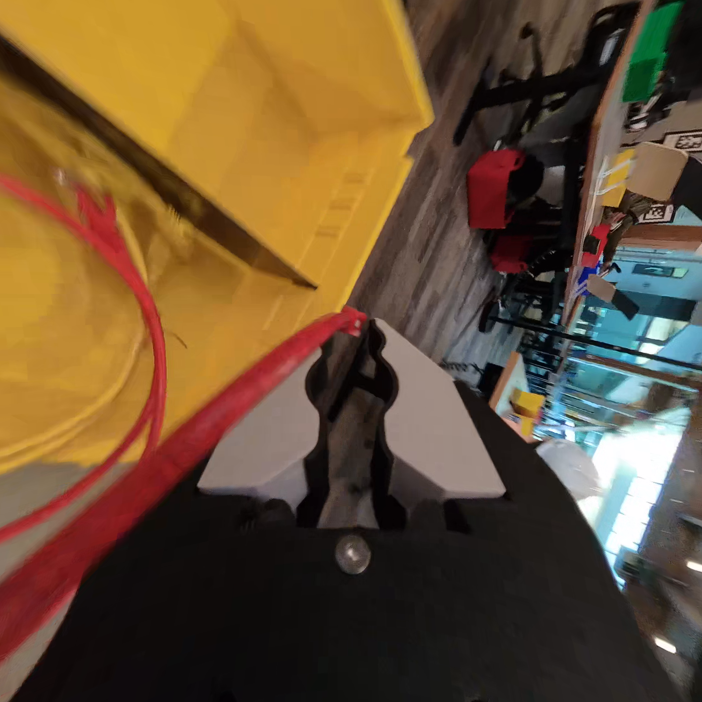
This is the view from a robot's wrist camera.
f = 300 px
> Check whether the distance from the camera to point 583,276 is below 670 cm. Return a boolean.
True
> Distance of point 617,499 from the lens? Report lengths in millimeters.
About 4926 mm
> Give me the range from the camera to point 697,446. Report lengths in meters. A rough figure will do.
About 4.69 m
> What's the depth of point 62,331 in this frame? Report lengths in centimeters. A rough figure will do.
About 17 cm
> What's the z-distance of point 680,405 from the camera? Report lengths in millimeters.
About 4965 mm
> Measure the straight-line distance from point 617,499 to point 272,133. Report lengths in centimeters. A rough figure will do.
About 703 cm
